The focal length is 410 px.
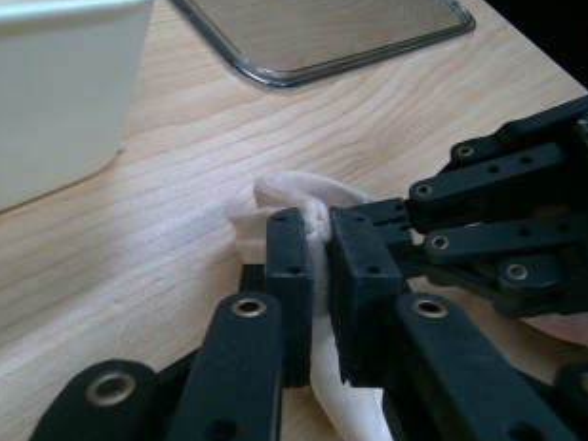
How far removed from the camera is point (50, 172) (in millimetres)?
129

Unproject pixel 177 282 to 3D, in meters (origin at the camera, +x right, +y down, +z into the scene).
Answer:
(-0.041, 0.022, 0.145)

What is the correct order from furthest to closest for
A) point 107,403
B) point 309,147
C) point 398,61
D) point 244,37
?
point 398,61, point 244,37, point 309,147, point 107,403

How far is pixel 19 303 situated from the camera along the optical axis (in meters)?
0.120

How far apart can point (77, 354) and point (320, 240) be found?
83 mm

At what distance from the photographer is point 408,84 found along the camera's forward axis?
291mm

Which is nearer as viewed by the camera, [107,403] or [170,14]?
[107,403]

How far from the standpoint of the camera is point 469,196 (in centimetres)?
14.1

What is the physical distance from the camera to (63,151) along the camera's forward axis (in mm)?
125

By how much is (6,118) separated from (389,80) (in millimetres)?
239

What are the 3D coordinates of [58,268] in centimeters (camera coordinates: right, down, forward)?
(-7.7, 1.6, 13.0)

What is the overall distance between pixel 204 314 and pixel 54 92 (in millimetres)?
84

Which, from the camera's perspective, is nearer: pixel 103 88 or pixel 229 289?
pixel 103 88

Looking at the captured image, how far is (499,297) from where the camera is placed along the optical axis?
0.406ft

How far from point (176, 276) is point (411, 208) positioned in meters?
0.087

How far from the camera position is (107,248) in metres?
0.141

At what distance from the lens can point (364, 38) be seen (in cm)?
29.7

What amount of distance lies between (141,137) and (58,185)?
0.143 feet

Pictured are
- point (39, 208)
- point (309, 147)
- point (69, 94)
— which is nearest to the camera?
point (69, 94)

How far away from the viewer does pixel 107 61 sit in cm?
10.7

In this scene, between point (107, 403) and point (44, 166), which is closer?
point (107, 403)

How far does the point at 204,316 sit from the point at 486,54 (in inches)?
14.39

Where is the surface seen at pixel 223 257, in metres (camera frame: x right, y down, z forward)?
(-0.027, 0.014, 0.158)
